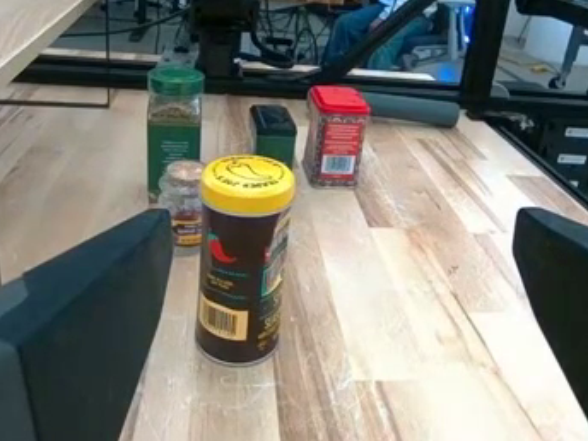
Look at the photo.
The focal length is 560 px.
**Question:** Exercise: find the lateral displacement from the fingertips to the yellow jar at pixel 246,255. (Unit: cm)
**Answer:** 3.8 left

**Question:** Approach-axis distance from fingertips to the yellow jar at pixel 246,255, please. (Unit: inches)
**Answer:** 5.9

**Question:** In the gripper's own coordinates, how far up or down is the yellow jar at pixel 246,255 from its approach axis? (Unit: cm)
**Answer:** 9.6 down

